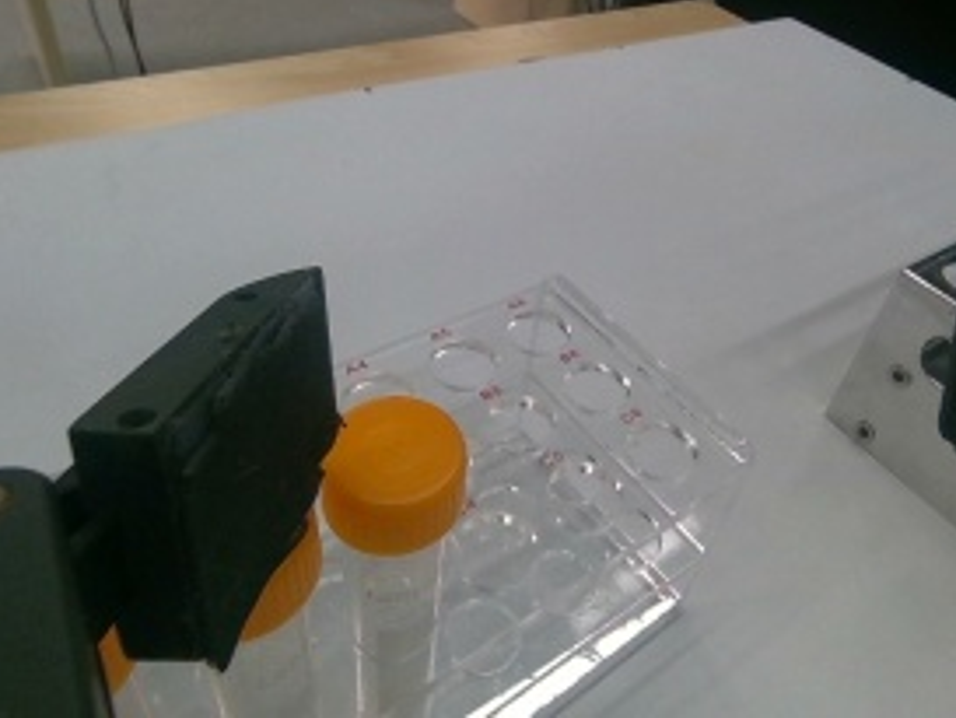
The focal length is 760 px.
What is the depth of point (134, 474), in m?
0.06
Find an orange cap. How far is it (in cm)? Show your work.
Location: (397, 457)
Endpoints: (393, 397), (393, 555)
Span in pixels = 555 − 397 = 158 px
Real span ≈ 2.0 cm
Depth = focal length × real span ÷ span in pixels = 760 × 2.0 ÷ 158 = 9.6 cm
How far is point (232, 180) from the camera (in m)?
0.36
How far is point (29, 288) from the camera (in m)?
0.29
